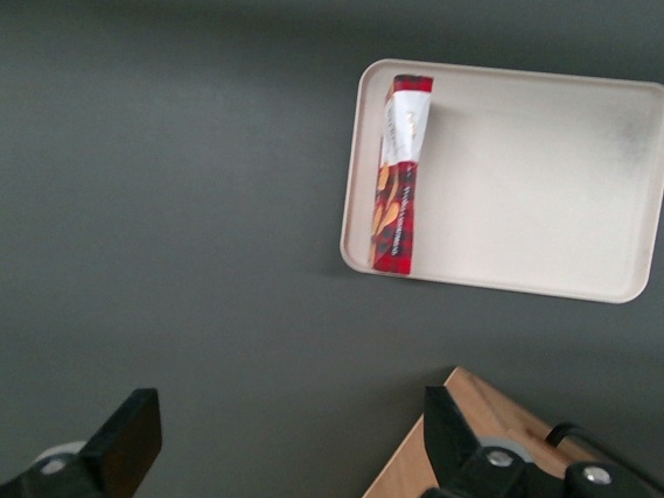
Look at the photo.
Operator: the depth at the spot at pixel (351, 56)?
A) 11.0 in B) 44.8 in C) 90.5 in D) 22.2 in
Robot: D
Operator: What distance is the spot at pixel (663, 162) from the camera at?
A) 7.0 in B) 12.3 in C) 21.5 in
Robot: C
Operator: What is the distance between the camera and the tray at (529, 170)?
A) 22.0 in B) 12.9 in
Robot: A
